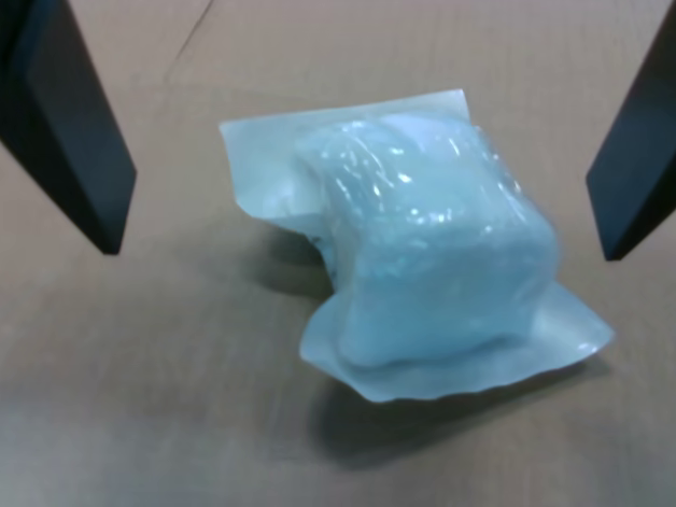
Okay, the surface at (43, 406) versus the surface at (337, 53): which one's closer to the camera? Use a full sentence.
=> Comparing how far the surface at (43, 406) and the surface at (337, 53) are from the camera, the nearer is the surface at (43, 406).
Tell me the distance from the viewpoint to the cotton packet seen at (422, 253). Use a full sentence.
=> The estimated depth of the cotton packet seen at (422, 253) from the camera is 119 millimetres.
how far away is the surface at (264, 314) from the camera in this shot
Use a full sentence.
=> The camera's distance to the surface at (264, 314) comes out to 155 millimetres.
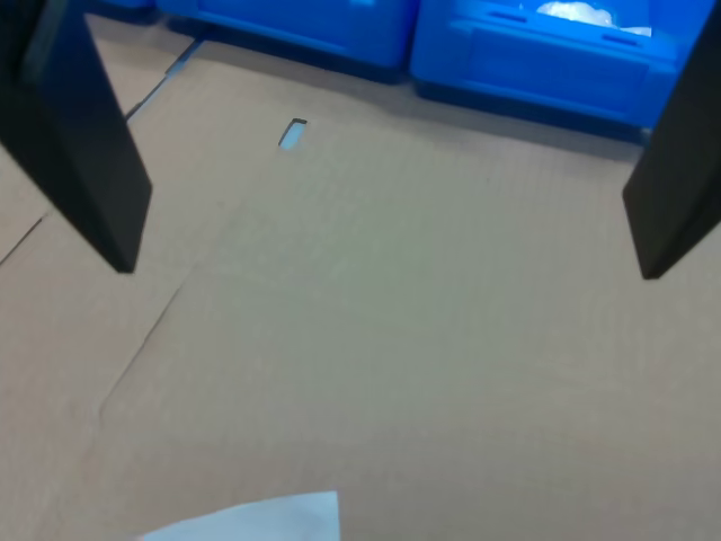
Okay, the packet seen at (259, 521) versus the surface at (517, 234): which one's closer to the camera? Use a full sentence.
=> Comparing how far the packet seen at (259, 521) and the surface at (517, 234) are from the camera, the nearer is the packet seen at (259, 521).
Tell me the distance from the viewpoint to the surface at (156, 108). Use a full sentence.
=> The estimated depth of the surface at (156, 108) from the camera is 377 millimetres.
how far away is the surface at (570, 251) from the camera in this shot
Use a full sentence.
=> The camera's distance to the surface at (570, 251) comes out to 335 millimetres.
